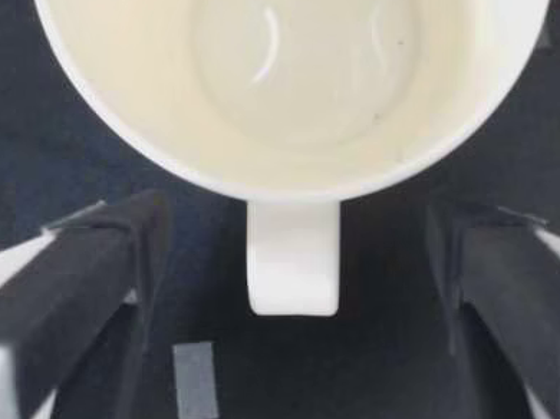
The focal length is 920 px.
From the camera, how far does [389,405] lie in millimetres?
222

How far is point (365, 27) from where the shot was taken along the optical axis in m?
0.218

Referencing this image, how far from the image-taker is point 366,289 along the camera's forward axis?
222mm

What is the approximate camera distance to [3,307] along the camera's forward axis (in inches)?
3.11

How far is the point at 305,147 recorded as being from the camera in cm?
21.7

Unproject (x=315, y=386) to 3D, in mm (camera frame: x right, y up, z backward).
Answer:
(9, -43, -223)

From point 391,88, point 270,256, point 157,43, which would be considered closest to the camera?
point 270,256

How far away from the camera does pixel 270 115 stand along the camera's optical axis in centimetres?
21.9

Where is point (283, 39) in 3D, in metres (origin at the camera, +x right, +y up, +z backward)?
(0.001, 0.041, -0.220)

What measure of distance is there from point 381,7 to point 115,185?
0.253 ft

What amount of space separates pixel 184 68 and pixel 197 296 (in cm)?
5.6

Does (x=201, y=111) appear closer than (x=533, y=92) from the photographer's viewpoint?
Yes

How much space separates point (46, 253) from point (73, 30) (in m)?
0.060

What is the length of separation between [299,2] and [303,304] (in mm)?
92

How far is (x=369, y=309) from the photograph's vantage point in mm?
222

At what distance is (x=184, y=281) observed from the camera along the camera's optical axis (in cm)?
22.4

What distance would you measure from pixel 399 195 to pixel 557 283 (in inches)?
5.51

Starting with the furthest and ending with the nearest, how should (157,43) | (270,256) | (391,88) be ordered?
(391,88), (157,43), (270,256)

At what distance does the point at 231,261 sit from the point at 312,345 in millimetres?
28

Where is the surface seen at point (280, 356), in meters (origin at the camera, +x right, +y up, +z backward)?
(0.000, -0.036, -0.223)

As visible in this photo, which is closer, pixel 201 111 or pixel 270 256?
pixel 270 256

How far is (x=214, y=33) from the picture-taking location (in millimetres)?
218
